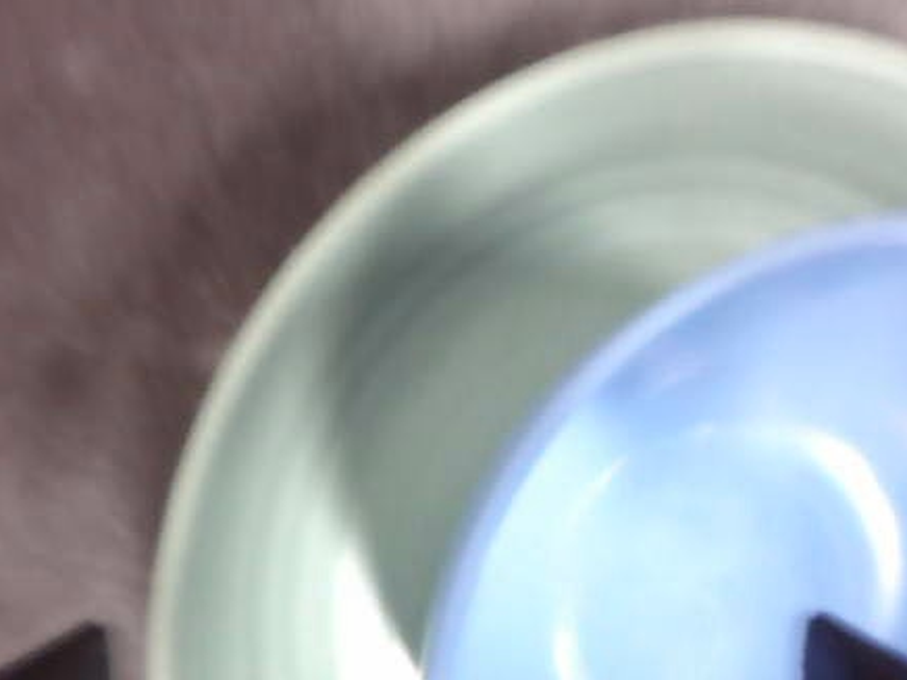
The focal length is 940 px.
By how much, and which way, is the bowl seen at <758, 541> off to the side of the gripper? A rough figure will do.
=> Around 6 cm right.
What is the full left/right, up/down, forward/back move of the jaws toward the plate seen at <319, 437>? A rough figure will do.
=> The plate seen at <319, 437> is 2 cm left, 1 cm up and 4 cm forward.
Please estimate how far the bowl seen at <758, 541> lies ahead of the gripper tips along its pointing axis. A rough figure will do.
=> Approximately 6 cm.
